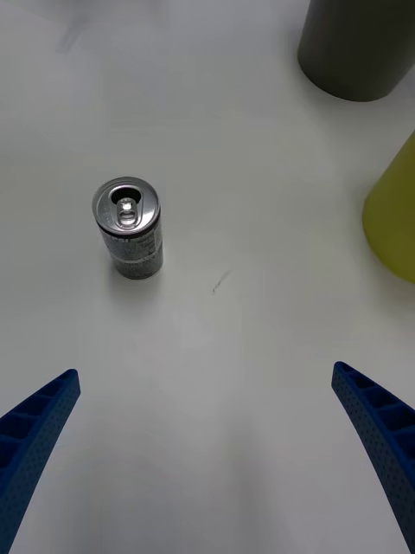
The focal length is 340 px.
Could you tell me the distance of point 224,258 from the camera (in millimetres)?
362

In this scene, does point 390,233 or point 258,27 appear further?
point 258,27

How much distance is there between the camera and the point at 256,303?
350 millimetres

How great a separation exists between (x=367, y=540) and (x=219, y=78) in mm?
540

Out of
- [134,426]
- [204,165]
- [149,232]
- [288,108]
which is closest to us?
[149,232]

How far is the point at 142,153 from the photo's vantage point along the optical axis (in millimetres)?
396

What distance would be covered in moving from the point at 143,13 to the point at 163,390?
0.522 metres

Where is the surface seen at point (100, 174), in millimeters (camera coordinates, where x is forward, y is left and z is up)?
(380, 116, 118)

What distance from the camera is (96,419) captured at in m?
0.289

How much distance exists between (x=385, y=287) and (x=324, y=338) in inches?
3.88

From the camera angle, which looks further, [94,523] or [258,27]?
[258,27]

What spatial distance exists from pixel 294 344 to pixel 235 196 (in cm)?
17.8

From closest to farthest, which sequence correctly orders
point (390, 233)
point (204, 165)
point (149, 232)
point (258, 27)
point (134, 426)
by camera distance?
point (149, 232) → point (134, 426) → point (390, 233) → point (204, 165) → point (258, 27)

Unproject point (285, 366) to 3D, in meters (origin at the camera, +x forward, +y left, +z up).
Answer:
(0.331, -0.080, -0.085)

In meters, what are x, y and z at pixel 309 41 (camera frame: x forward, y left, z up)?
(0.451, -0.143, 0.321)

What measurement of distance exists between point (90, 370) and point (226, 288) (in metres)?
0.151

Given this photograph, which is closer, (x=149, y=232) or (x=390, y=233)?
(x=149, y=232)

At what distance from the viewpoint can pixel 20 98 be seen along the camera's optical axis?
0.408 m

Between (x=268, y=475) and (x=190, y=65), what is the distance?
1.638 ft

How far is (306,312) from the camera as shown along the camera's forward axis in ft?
1.165

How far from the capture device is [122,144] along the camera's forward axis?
15.64 inches

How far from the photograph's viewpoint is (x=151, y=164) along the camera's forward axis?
39.2 centimetres

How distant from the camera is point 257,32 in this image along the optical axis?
0.502 m
